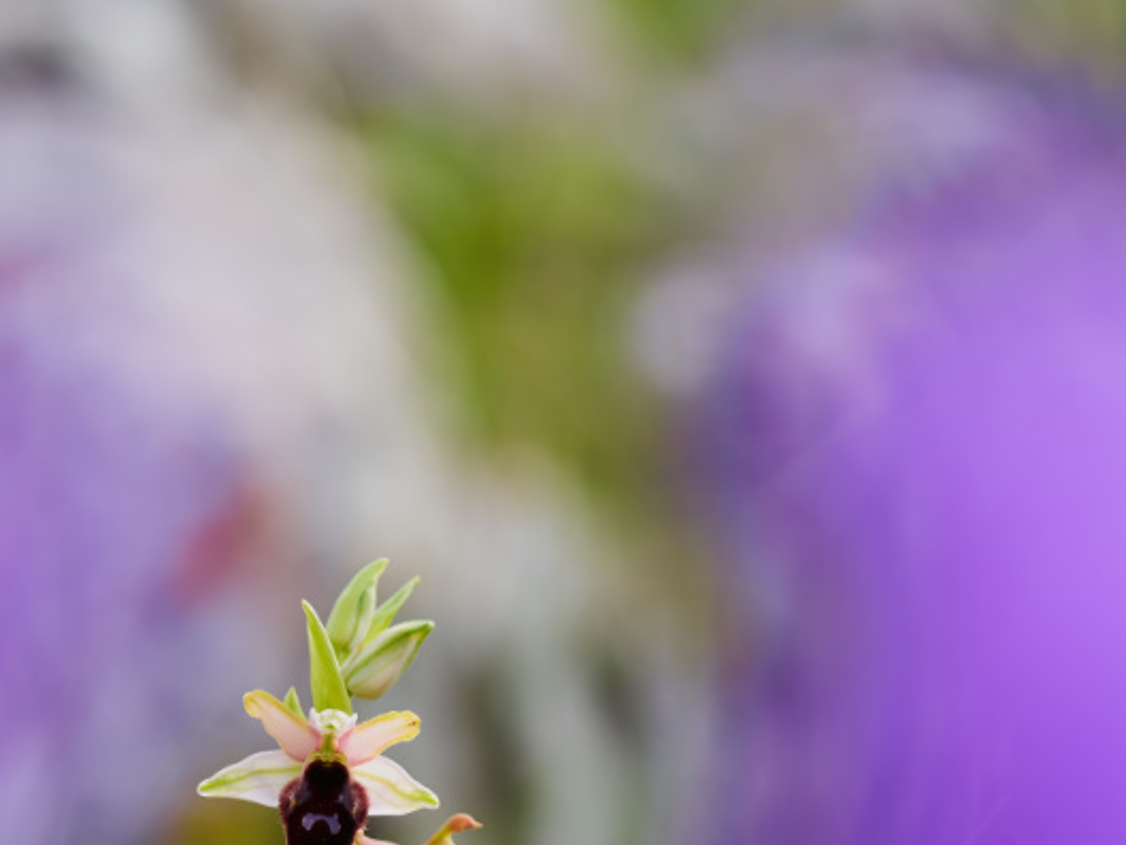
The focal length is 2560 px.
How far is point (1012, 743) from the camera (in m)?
0.248
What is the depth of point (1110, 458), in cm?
25.8
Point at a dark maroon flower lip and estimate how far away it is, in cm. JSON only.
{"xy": [322, 818], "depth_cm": 29.2}
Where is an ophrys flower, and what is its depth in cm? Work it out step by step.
Pixel: (322, 780)
Endpoints: (209, 775), (433, 792)
Span in the image = √((433 − 209)² + (792 − 775)²) = 225 px
Physical span ≈ 2.6 cm
Depth = focal length × physical span / span in the image = 2560 × 2.6 / 225 = 29.6 cm
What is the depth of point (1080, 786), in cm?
24.1
